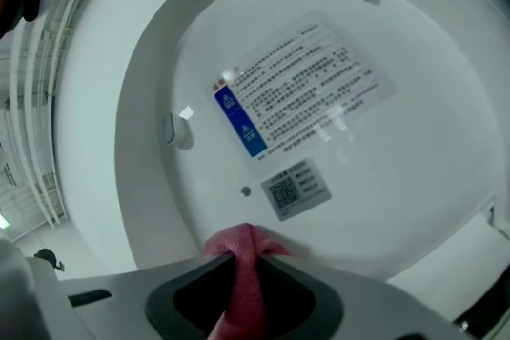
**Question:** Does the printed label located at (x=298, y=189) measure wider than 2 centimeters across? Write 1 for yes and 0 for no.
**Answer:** 1

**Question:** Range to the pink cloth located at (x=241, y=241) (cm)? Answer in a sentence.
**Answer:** The distance between the lens and the pink cloth located at (x=241, y=241) is 10.6 centimeters.

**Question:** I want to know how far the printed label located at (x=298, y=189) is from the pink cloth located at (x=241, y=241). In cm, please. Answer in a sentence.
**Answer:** From the printed label located at (x=298, y=189) to the pink cloth located at (x=241, y=241) it is 6.4 centimeters.

